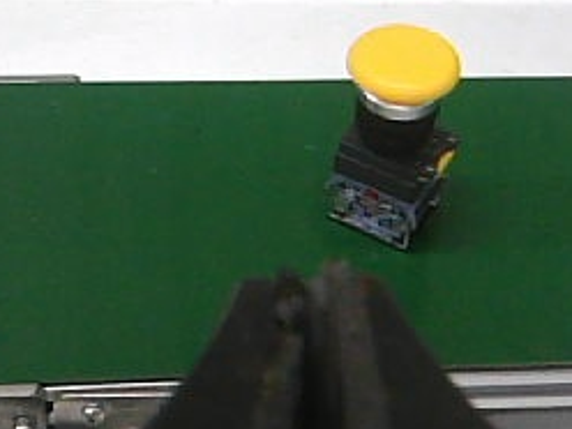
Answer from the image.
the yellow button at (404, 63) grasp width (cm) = 4
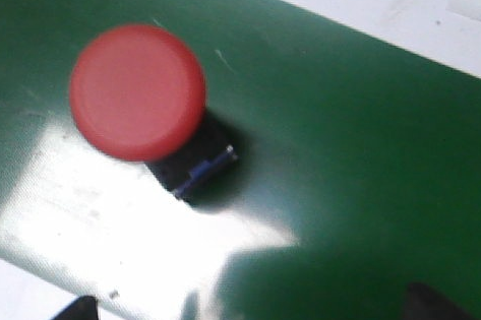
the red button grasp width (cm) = 3
